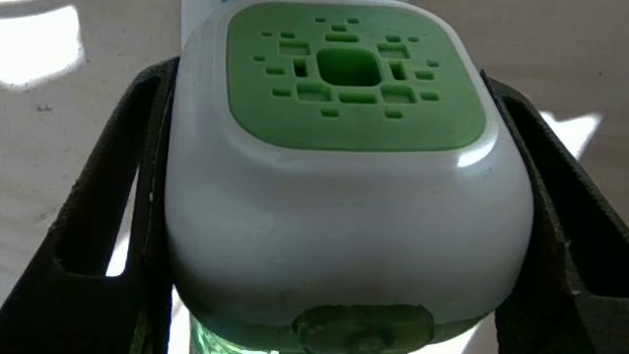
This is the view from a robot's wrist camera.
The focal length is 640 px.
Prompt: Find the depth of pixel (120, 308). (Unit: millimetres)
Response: about 74 mm

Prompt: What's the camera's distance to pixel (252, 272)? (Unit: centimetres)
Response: about 8.0 cm

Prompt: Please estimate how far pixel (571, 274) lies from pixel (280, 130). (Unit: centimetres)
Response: about 4.0 cm

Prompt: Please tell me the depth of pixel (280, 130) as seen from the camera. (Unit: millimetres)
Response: about 83 mm

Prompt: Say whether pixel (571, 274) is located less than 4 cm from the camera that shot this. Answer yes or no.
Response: no

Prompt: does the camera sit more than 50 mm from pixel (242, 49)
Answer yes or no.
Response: yes

